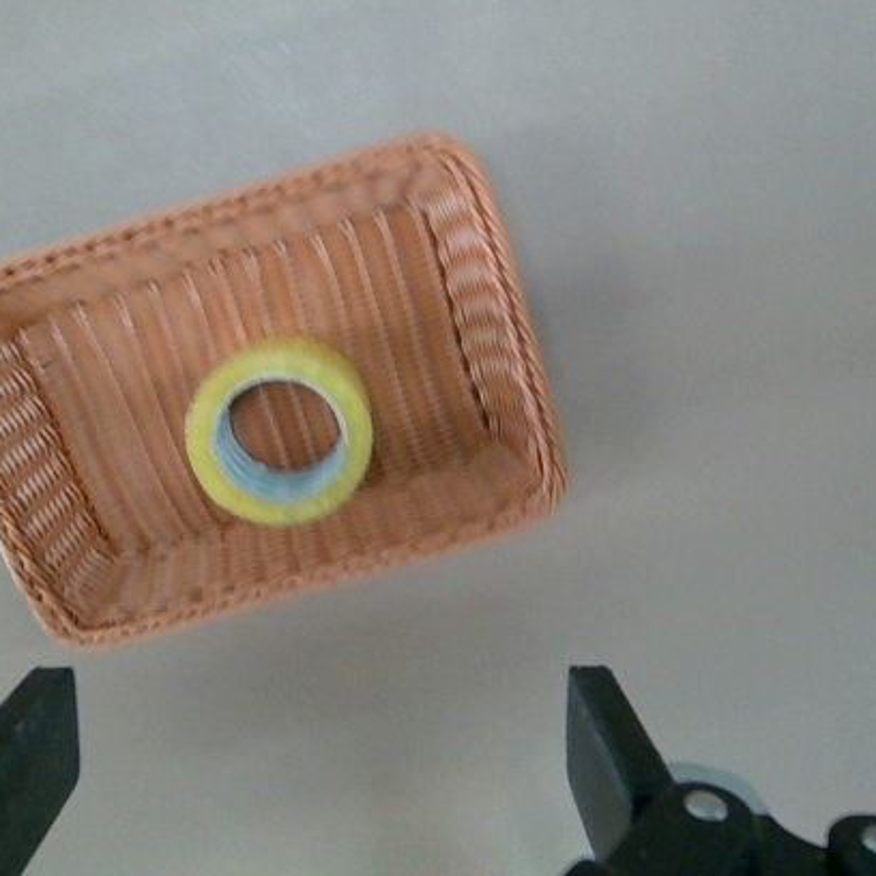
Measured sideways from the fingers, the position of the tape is 0.067 meters left.
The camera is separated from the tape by 0.516 meters.
